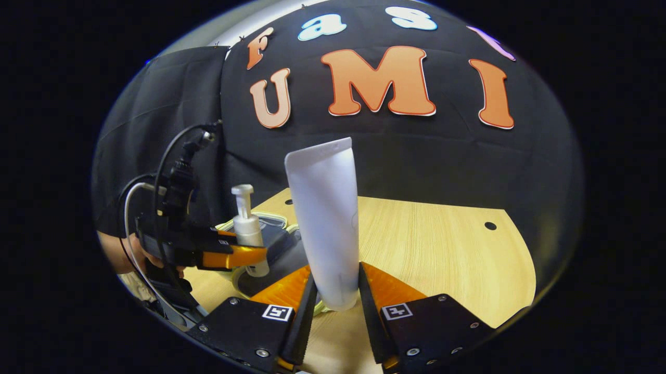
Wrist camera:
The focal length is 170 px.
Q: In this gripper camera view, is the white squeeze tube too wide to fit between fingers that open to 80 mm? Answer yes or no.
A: No
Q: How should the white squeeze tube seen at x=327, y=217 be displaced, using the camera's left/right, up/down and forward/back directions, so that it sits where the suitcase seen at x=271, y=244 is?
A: Left: 164 mm, then down: 143 mm, then forward: 311 mm
